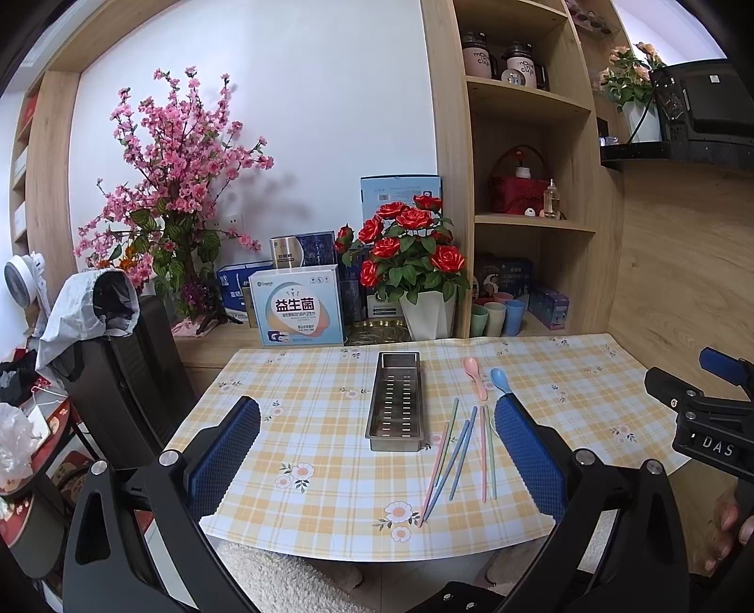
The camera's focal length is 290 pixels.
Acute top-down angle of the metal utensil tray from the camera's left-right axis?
~85°
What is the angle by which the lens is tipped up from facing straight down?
~69°
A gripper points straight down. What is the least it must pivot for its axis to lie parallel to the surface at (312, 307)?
~0°
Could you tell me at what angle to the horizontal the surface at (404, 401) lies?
~5°
